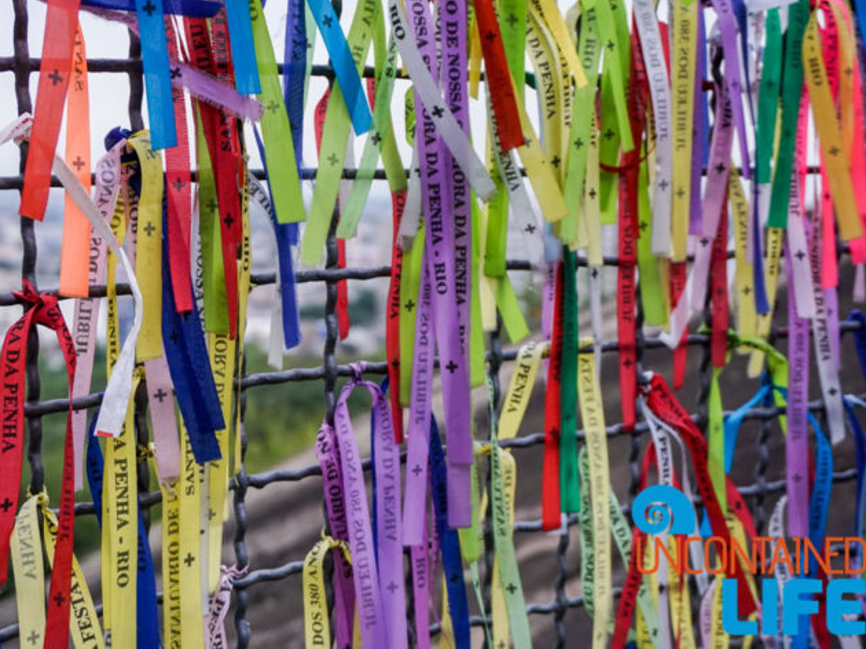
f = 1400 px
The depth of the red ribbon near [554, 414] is 99.5 centimetres.
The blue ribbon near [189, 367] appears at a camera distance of 86.2 centimetres.
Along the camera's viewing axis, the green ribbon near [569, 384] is 99.2 centimetres out.
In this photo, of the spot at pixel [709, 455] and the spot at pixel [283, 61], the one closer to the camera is the spot at pixel [283, 61].
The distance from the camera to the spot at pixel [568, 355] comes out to 98.8 centimetres.
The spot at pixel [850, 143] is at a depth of 104.6 centimetres.
